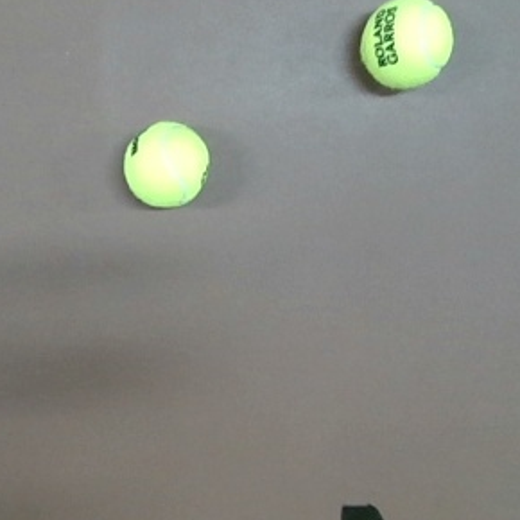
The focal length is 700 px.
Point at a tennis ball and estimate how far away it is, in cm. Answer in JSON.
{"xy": [407, 38], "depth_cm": 51.0}
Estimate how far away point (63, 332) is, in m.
0.614
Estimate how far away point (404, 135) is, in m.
0.580
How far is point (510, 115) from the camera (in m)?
0.575
